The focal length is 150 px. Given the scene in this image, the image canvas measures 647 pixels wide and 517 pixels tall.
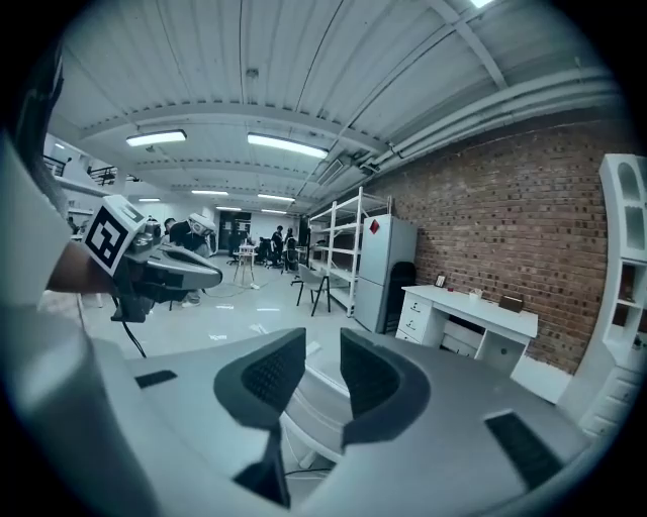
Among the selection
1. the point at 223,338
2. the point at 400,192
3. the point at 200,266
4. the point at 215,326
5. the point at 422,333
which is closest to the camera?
the point at 200,266

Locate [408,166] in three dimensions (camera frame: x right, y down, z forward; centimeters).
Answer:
(131.3, -137.7, 194.0)

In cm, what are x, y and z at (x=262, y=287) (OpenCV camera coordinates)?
(-131.9, 67.9, 317.2)

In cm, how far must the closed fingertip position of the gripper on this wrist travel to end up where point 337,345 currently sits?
168.2

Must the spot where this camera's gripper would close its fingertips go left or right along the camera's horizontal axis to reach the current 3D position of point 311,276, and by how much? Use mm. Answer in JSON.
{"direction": "left", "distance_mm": 147}

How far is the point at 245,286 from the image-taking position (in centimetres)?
309.8

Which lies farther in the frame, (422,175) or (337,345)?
(422,175)

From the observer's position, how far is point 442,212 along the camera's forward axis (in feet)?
4.95

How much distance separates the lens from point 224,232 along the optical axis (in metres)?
4.66

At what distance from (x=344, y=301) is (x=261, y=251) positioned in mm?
3628

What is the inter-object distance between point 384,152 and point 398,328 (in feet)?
8.16

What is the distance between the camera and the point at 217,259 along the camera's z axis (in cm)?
469.4

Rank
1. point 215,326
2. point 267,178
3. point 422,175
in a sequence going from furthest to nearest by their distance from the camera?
point 267,178, point 422,175, point 215,326

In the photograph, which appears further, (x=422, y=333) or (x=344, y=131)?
(x=344, y=131)

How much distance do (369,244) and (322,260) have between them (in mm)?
2688

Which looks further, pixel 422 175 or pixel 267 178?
pixel 267 178

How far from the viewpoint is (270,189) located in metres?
4.43

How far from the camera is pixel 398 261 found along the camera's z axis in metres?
1.72

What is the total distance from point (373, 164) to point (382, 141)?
40.7cm

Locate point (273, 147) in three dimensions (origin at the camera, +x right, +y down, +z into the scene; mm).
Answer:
(-921, -2036, 2430)

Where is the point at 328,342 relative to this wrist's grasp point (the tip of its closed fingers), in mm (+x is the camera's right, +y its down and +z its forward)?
(67, 903, 1442)

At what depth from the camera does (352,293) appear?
7.235 feet

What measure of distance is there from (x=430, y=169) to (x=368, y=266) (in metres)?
1.57

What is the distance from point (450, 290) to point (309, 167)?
134.04 inches

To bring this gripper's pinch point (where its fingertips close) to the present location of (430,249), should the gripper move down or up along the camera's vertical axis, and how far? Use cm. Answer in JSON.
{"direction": "up", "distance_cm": 13.4}

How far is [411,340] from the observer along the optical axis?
1.25m

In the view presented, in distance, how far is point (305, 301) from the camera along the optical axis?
2696mm
